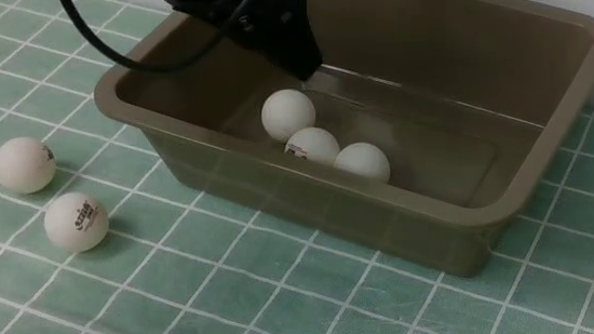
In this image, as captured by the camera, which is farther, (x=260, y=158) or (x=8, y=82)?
(x=8, y=82)

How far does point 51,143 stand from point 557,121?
0.40 metres

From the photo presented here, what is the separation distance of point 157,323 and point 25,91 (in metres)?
0.29

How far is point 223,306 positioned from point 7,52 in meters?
0.36

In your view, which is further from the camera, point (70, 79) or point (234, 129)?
point (70, 79)

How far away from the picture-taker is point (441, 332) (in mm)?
610

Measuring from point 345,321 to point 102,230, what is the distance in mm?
186

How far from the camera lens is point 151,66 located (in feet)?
2.30

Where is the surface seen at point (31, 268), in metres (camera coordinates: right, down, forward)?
(-0.178, 0.070, 0.698)

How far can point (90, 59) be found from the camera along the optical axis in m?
0.87

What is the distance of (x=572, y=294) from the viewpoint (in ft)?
2.02

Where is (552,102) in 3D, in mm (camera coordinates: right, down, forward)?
(193, -50, 727)

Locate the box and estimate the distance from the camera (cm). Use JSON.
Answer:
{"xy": [551, 147], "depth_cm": 58.9}

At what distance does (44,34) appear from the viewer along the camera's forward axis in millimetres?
908

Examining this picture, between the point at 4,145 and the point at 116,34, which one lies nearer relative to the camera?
the point at 4,145

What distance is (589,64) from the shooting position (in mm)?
646

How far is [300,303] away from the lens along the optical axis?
64.4cm

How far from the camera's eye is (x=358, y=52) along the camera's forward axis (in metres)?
0.80
